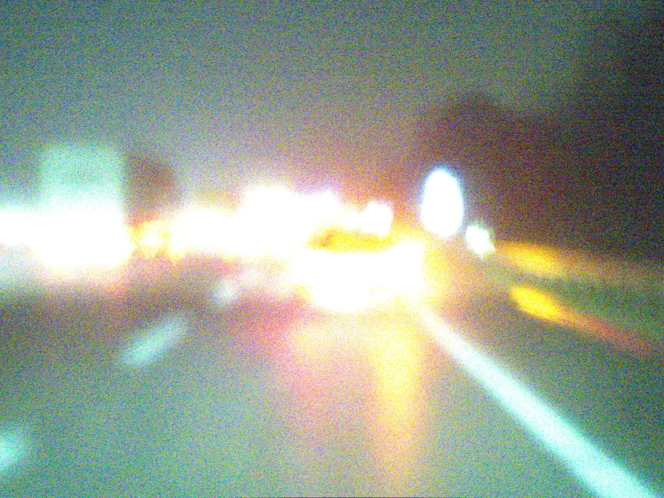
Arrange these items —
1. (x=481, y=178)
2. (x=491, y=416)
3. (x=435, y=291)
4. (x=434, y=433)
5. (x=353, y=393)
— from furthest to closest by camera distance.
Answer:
(x=481, y=178) → (x=435, y=291) → (x=353, y=393) → (x=491, y=416) → (x=434, y=433)

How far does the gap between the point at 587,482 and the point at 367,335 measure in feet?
38.8

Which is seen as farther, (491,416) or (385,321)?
(385,321)

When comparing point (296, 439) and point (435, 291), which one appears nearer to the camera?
point (296, 439)

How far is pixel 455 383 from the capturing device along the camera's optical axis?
13.4m

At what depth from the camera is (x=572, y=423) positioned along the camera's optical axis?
35.6 feet

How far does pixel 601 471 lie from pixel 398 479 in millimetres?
1343

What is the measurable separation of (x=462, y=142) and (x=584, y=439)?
70020 millimetres

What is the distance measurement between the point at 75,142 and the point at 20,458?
1412 inches

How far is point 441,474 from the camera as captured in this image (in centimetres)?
882

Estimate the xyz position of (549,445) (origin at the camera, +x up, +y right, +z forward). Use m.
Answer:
(-1.41, 1.57, 10.28)

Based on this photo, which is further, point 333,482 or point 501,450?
point 501,450

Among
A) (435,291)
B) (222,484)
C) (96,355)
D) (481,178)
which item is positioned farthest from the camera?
(481,178)

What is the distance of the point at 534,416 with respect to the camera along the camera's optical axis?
11.4 metres

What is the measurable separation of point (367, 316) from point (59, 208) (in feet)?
84.4

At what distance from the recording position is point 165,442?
32.4ft

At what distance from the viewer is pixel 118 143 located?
44.3 m

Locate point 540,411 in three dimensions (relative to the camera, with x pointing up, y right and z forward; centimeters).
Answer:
(-132, 171, 1165)

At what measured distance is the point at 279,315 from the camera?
20.5m

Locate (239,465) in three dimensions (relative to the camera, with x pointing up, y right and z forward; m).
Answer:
(-1.36, -0.59, 9.03)

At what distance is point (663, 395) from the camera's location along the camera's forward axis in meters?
12.7

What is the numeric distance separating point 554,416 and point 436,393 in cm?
145

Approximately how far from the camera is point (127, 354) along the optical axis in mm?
16426
